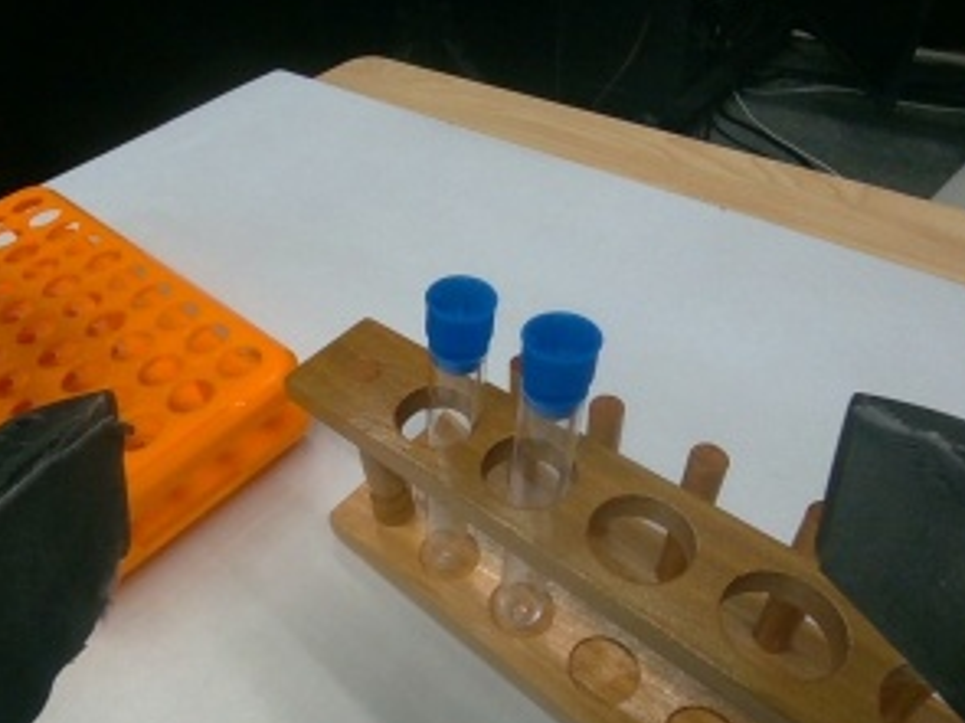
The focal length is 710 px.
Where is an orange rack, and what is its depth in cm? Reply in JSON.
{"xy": [89, 318], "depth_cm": 30.3}
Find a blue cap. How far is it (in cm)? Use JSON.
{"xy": [459, 296], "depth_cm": 16.1}
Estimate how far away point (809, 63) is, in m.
1.86
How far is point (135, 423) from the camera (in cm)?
25.8
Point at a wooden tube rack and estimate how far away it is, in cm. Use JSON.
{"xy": [708, 662], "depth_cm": 13.5}
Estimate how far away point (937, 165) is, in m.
1.48
